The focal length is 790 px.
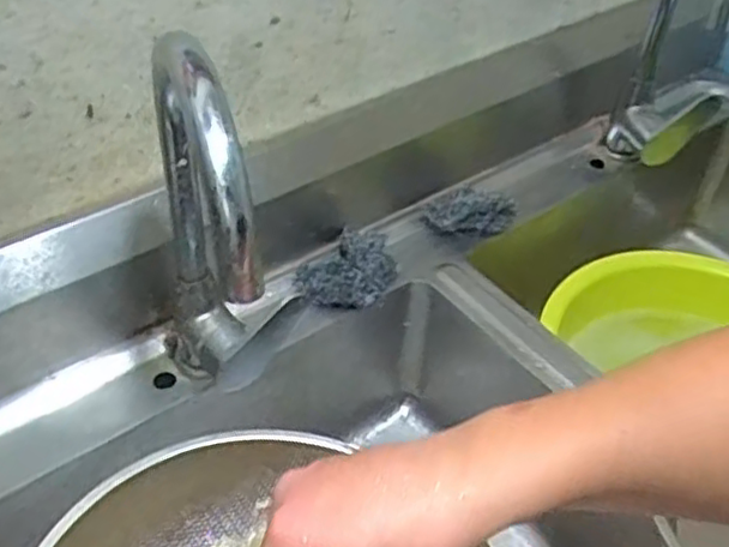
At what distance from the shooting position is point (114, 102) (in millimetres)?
621

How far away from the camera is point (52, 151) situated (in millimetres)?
609

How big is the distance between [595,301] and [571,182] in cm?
15.3

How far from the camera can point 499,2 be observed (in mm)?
852

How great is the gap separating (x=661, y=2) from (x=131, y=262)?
679 millimetres

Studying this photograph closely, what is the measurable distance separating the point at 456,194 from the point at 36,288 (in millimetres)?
444

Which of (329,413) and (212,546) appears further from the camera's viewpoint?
(329,413)

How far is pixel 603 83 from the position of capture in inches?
37.78

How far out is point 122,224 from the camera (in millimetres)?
644

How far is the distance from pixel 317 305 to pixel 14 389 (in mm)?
277

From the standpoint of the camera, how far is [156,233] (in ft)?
2.216

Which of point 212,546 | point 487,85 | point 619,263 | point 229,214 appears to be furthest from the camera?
point 619,263

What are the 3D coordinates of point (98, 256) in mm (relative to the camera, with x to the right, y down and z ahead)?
(-217, -14, 641)

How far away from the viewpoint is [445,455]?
354 mm

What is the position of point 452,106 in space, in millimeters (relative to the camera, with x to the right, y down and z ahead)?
(96, -183, 866)

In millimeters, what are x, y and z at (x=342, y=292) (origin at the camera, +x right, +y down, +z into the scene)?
(-21, 18, 756)

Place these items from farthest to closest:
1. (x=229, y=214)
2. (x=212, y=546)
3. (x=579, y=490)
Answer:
(x=212, y=546) → (x=229, y=214) → (x=579, y=490)

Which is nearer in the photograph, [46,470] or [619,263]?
[46,470]

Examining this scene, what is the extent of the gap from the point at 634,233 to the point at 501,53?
49.4 centimetres

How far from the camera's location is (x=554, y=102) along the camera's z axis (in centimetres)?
96.1

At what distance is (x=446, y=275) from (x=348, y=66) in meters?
0.228

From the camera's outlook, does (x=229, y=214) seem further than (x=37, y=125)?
No

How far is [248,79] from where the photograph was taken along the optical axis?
2.237 ft
